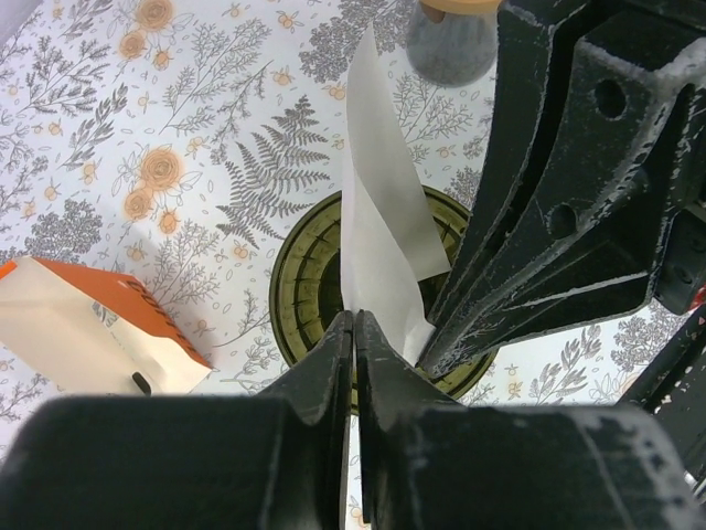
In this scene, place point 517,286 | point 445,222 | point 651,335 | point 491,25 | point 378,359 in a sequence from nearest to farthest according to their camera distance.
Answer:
point 378,359, point 517,286, point 445,222, point 651,335, point 491,25

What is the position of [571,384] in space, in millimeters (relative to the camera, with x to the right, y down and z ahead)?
(186, 104, 376)

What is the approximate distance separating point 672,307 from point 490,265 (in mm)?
66

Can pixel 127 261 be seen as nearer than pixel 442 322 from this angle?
No

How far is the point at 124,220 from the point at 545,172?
0.43m

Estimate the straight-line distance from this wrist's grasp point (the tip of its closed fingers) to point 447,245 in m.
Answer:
0.08

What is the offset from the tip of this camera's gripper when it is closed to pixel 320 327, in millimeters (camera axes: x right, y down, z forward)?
(-17, 11, 65)

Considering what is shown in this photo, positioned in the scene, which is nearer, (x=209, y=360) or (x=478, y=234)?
(x=478, y=234)

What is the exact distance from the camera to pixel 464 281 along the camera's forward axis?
144mm

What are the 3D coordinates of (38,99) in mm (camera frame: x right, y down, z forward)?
(-342, -177, 455)

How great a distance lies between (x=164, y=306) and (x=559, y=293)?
1.243 feet

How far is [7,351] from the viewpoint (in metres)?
0.43

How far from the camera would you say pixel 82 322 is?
1.272ft

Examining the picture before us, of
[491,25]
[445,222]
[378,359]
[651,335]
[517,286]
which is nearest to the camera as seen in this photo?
[378,359]

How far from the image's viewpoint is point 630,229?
4.99 inches

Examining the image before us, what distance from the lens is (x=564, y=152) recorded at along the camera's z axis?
101 millimetres

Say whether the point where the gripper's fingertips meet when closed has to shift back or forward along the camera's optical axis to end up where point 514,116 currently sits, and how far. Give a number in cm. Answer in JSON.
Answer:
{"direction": "back", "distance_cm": 3.6}

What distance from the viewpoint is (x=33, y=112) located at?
17.89 inches

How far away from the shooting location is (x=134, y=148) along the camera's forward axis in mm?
439

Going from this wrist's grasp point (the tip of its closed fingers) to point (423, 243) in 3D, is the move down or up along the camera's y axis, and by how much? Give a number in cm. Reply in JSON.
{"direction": "up", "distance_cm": 3.0}

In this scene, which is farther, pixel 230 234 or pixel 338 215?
pixel 230 234

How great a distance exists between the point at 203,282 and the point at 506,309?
1.109 ft

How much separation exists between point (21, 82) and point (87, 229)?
0.601ft

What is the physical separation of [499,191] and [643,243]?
0.04 meters

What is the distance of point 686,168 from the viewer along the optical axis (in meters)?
0.10

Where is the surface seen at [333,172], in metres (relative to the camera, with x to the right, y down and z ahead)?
(-0.025, -0.090, 0.417)

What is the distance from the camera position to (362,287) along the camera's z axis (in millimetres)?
148
